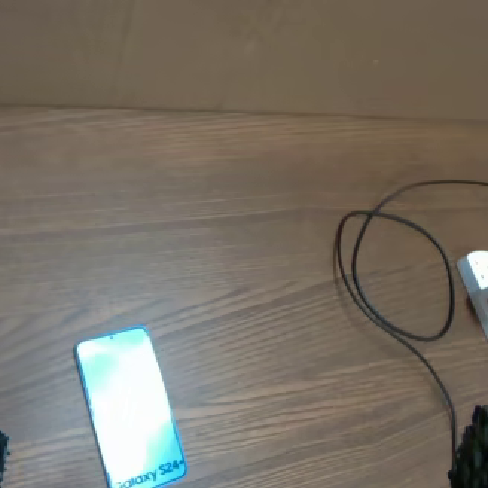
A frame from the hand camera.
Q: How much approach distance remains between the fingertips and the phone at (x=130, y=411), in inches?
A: 11.7
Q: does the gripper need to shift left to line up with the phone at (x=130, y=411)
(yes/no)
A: yes
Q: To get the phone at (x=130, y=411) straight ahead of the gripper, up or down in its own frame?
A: down
